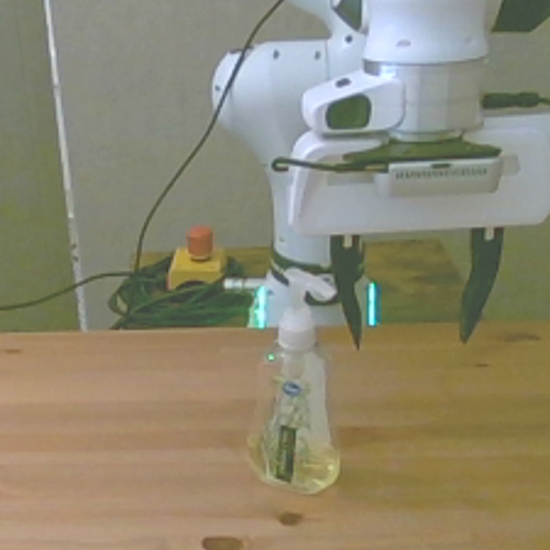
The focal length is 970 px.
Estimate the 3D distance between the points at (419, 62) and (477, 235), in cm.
14.8
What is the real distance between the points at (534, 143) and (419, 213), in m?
0.092
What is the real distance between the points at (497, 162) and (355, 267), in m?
0.126
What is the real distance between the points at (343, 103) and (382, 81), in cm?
3.0
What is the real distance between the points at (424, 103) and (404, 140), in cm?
3.4
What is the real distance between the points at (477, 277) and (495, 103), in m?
0.130
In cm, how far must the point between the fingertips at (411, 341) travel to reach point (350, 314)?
6.1
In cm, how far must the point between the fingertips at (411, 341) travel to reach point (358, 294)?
6.6
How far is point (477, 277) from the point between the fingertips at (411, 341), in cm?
7.3
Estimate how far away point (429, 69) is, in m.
0.649
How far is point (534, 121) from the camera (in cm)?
69.6
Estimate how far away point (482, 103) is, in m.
0.676
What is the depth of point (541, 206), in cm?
71.5
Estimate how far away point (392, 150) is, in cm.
69.7
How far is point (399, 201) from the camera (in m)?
0.715
